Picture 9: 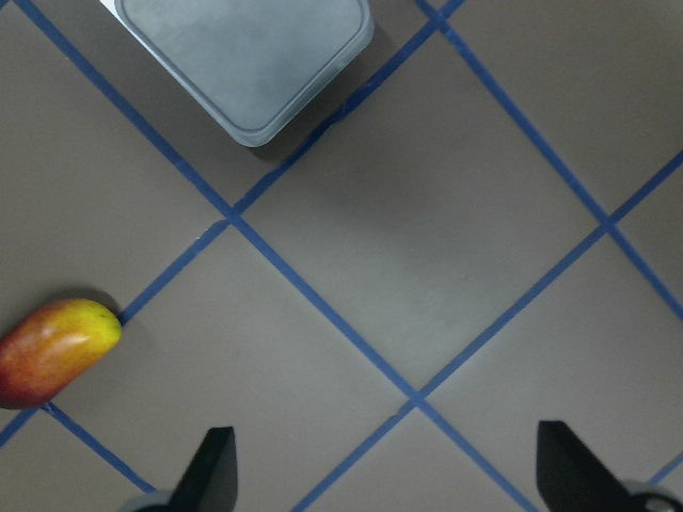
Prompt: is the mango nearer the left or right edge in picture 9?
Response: left

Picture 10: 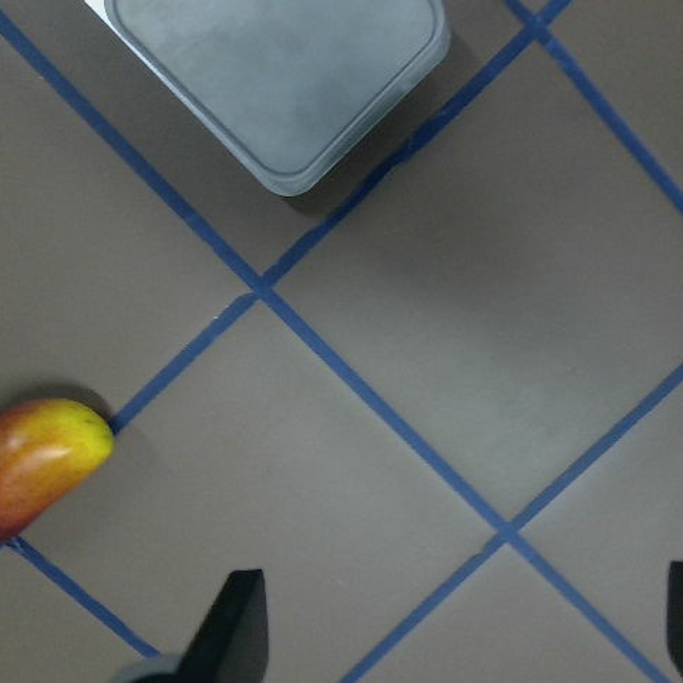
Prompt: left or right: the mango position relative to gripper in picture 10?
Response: left

